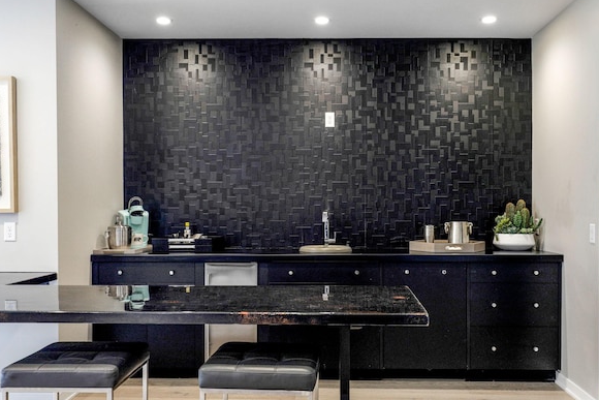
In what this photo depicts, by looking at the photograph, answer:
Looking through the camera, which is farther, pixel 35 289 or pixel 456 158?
pixel 456 158

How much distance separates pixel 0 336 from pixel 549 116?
4.06m

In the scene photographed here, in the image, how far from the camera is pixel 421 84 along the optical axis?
4497 millimetres

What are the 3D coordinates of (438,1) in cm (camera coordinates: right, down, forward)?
(93, -133, 372)

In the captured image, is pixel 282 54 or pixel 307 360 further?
pixel 282 54

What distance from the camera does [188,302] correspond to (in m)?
2.17

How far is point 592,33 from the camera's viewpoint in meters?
3.43

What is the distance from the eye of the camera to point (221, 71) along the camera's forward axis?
15.0 feet

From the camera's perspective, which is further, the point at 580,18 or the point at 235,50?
the point at 235,50

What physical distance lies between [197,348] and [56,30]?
232cm

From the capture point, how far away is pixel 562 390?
3.79m

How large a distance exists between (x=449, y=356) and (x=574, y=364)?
81 centimetres

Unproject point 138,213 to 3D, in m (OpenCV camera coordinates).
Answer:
(-1.27, 0.11, 4.40)

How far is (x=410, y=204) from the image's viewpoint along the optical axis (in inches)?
177

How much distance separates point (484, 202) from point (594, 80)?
1.35 meters

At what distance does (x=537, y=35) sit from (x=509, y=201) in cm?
132

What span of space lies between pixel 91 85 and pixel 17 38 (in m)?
0.61

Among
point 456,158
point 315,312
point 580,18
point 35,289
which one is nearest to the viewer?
point 315,312

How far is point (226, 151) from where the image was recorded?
14.9 feet

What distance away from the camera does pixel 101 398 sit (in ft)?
11.9

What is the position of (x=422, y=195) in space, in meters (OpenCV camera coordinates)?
(1.00, -0.03, 4.49)

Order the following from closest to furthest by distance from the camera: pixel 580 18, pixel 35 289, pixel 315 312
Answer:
pixel 315 312
pixel 35 289
pixel 580 18

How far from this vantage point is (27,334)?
3.45 meters
